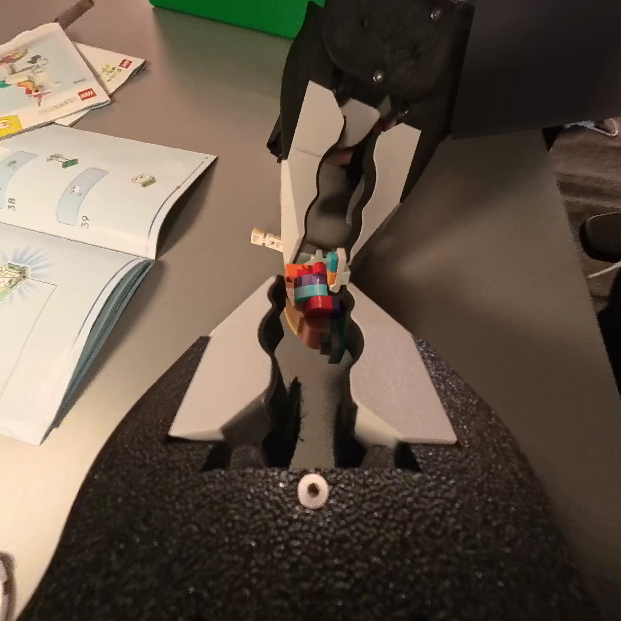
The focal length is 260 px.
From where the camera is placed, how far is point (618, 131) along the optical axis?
1.482 m

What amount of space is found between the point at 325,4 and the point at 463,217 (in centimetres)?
16.9

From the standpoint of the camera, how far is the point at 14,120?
258mm

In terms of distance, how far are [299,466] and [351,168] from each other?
0.198 meters

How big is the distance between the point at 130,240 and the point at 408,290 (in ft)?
0.692

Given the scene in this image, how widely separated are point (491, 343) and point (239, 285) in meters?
0.178

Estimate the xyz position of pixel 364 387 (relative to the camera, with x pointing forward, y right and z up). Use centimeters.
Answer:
(7.5, 1.6, -2.2)

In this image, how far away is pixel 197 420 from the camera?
6.6 centimetres

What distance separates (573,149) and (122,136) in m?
2.111

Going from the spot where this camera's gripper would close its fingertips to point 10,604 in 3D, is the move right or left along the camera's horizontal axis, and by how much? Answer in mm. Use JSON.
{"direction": "left", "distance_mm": 138}

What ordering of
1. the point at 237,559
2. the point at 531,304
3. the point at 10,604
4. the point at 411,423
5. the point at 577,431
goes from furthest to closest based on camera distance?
the point at 531,304
the point at 577,431
the point at 10,604
the point at 411,423
the point at 237,559

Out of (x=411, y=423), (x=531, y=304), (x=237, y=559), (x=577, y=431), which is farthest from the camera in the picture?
(x=531, y=304)

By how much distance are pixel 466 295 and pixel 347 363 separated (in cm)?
10.3

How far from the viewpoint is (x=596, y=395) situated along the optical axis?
16.2cm

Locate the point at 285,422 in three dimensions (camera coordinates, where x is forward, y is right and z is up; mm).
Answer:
(153, -15, -66)

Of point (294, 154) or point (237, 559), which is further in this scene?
point (294, 154)

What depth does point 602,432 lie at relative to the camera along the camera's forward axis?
0.153m

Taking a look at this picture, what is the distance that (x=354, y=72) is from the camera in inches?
5.43

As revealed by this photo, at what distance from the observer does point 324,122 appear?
144mm

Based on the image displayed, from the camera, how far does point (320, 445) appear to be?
14.9 centimetres

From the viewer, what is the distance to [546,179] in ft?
0.789

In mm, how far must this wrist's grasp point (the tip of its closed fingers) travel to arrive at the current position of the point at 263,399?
91

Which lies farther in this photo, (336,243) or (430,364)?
(336,243)

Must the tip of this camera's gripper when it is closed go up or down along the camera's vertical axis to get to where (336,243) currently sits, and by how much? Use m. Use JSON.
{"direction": "up", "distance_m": 0.038}

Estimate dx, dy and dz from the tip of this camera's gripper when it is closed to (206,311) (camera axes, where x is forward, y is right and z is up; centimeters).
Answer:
(2.9, -7.2, -1.6)

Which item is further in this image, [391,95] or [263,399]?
[391,95]

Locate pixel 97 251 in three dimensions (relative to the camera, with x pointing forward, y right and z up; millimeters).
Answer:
(191, -156, 43)
